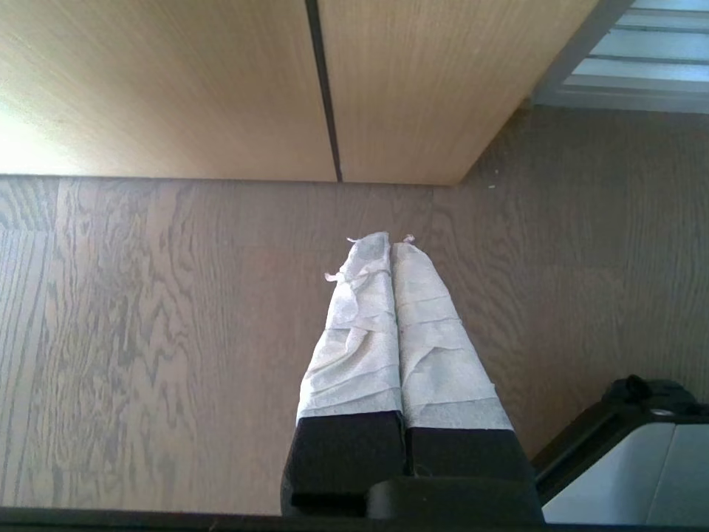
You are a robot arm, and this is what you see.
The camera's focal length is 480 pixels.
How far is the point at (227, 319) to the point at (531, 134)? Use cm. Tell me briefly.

Around 50.4 centimeters.

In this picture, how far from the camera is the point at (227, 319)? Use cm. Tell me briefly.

About 66.5 centimeters.

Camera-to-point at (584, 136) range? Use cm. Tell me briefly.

It's about 69.3 centimeters away.

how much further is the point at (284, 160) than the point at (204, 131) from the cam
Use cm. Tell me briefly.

By about 8.6 centimeters.

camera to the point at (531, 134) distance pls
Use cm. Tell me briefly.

Roughly 69.3 centimeters from the viewpoint.

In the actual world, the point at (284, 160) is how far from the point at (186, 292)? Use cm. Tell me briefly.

~24.1 centimeters

